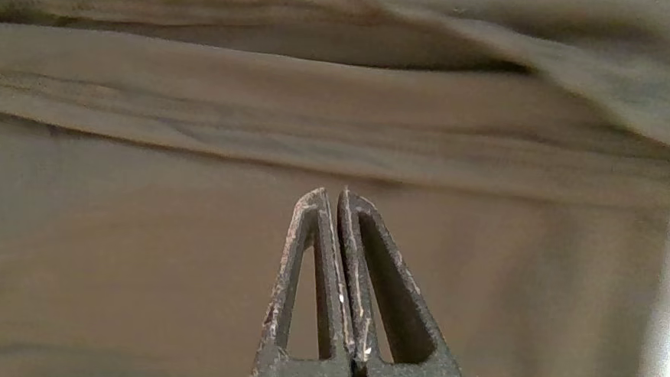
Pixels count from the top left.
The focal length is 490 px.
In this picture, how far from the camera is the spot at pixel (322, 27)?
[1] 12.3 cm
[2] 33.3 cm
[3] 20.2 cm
3
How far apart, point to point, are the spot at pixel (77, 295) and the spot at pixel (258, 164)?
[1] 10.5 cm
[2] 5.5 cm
1
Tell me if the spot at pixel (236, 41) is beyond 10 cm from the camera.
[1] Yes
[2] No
1
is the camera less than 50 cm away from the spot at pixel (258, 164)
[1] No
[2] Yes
2
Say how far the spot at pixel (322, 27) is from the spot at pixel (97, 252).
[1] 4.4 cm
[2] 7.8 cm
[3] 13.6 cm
3
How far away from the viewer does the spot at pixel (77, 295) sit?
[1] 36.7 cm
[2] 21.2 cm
2
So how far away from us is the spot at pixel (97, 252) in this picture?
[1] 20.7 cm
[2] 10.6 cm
1
